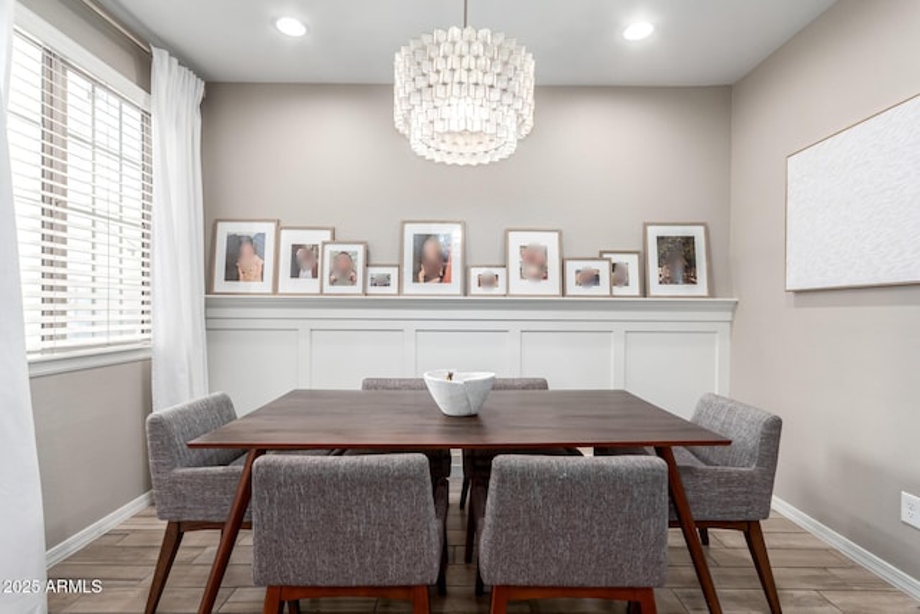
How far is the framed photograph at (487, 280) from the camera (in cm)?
329.9
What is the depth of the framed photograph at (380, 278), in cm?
329.3
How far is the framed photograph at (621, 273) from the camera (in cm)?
330.5
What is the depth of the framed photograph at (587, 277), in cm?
329.3
